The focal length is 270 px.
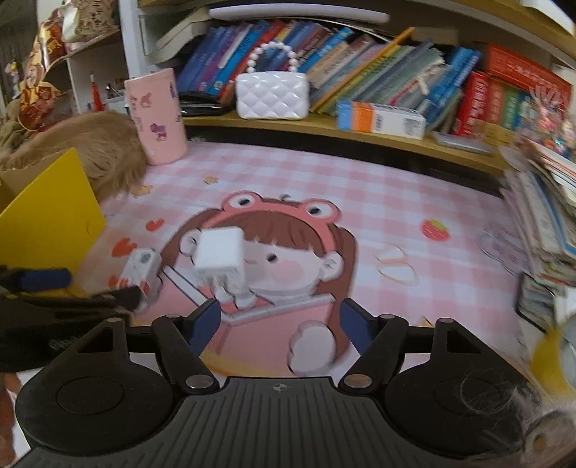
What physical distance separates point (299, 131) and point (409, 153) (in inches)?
7.45

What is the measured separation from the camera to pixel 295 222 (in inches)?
11.62

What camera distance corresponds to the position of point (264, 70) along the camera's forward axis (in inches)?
16.50

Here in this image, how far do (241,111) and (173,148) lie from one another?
0.447 ft

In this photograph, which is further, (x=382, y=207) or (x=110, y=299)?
(x=382, y=207)

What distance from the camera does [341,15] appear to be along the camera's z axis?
0.329 meters

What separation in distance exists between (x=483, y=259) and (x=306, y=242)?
0.208m

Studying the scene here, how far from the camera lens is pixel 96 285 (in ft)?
0.737

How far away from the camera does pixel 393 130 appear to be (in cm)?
39.0

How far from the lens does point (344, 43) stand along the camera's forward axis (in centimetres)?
36.7

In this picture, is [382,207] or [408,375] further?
[382,207]

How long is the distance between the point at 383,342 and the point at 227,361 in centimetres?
14.0

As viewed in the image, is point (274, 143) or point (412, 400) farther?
point (274, 143)

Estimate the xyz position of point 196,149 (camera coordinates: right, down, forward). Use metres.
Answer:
(-0.167, -0.156, 0.458)

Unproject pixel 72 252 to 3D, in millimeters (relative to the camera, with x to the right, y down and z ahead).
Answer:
(-242, 20, 232)

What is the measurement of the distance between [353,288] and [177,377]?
0.192m

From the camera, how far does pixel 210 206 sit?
0.320m

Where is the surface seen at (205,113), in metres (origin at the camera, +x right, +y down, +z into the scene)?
(-0.163, -0.242, 0.482)

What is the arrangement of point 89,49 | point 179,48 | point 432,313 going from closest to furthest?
point 432,313 < point 179,48 < point 89,49

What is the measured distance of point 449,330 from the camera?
2.94 inches

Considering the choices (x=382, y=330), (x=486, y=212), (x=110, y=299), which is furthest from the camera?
(x=486, y=212)

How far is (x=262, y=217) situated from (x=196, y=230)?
0.248ft

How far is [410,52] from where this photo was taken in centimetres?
33.9
